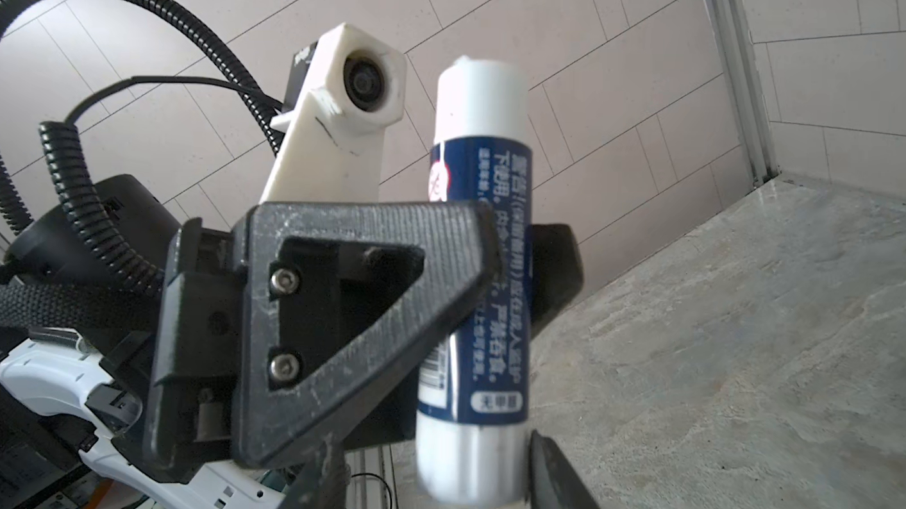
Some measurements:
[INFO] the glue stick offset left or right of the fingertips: 0.01 metres right.
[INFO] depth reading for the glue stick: 0.09 metres.
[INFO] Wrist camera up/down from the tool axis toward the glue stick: Up.
